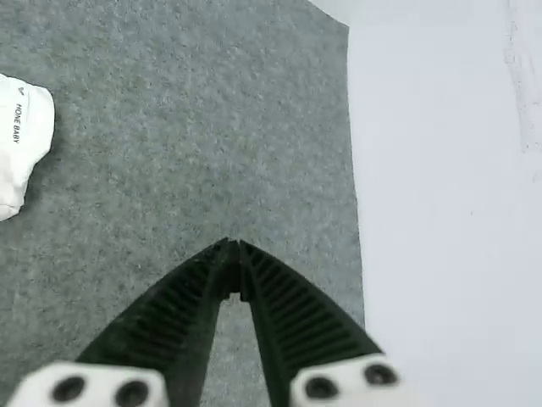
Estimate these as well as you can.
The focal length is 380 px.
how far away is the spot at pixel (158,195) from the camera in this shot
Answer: 342 mm
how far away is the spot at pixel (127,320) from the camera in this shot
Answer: 94 mm
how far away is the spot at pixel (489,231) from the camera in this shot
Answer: 431 mm
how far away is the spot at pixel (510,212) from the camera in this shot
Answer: 421 mm
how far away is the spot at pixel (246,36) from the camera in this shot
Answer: 457 mm
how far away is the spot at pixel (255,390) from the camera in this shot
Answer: 369 mm
